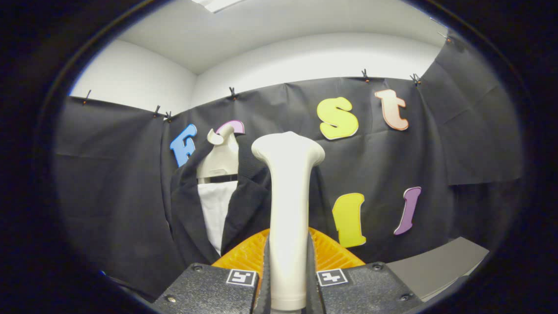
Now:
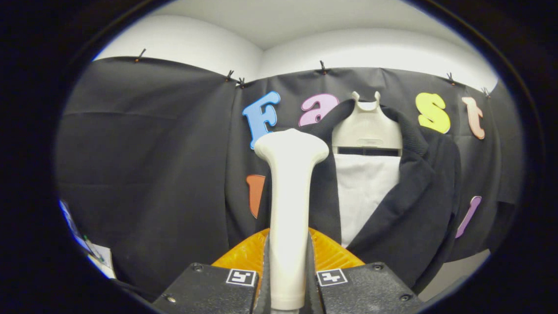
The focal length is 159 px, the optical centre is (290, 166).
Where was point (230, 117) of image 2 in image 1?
[160, 151]
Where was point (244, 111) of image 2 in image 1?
[171, 145]
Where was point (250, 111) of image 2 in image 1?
[175, 145]
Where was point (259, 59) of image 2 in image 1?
[191, 86]
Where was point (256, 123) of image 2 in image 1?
[180, 156]
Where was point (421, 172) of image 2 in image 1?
[244, 193]
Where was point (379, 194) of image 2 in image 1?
[221, 212]
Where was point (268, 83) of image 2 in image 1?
[189, 115]
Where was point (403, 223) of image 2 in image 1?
[237, 235]
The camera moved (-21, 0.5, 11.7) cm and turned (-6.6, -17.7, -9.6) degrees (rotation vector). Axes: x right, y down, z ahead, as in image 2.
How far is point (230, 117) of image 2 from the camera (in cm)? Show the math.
Same point in image 1: (160, 151)
Lens distortion: too large to triangulate
Depth by eye ≈ 96.2 cm
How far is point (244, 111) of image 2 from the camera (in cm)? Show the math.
Same point in image 1: (171, 145)
Lens distortion: too large to triangulate
Depth by eye ≈ 99.2 cm
